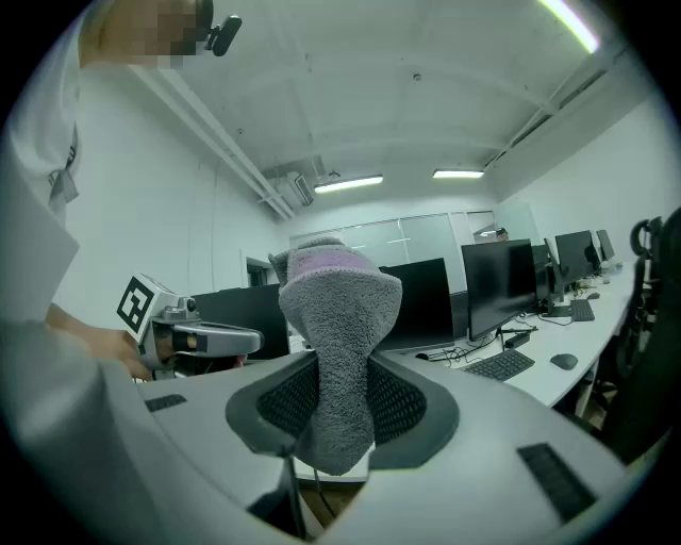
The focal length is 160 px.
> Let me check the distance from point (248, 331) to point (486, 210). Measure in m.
4.96
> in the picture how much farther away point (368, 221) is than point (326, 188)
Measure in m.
0.67
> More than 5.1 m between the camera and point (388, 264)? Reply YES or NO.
NO.
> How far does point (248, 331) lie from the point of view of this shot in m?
0.17
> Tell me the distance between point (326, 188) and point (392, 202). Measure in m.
1.52
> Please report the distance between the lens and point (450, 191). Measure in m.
3.18
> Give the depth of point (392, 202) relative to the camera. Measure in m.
3.28
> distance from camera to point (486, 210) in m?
3.05
